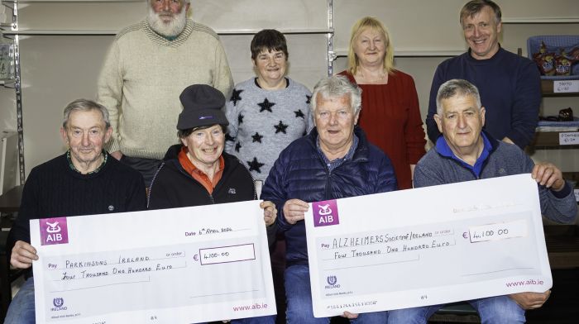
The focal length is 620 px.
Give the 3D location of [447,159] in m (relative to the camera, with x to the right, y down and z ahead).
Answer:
(0.74, -0.01, 2.89)

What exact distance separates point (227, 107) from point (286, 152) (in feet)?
2.59

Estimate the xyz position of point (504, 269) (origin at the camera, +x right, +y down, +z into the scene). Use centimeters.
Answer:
(92, 46, 265)

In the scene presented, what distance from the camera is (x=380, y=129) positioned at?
3.63 meters

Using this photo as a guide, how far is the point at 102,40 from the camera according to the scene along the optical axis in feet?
17.0

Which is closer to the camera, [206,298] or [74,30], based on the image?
[206,298]

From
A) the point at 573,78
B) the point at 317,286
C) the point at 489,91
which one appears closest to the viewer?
the point at 317,286

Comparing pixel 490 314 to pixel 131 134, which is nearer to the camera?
pixel 490 314

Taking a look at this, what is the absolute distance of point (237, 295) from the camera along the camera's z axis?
2646 mm

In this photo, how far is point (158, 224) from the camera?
2.64 m

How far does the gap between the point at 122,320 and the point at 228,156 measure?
0.94 meters

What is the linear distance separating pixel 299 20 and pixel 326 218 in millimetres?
2900

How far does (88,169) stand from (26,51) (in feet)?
8.84

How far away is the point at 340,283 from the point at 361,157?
0.62 m

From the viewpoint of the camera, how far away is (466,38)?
362 cm

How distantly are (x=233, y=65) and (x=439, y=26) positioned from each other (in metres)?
1.78

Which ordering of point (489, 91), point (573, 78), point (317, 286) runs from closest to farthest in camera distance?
1. point (317, 286)
2. point (489, 91)
3. point (573, 78)

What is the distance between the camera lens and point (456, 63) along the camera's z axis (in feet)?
12.1

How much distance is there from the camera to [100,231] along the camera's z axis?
261cm

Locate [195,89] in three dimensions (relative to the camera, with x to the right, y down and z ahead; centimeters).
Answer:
(-46, -35, 303)

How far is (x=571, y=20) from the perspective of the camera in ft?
17.0

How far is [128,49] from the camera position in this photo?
144 inches
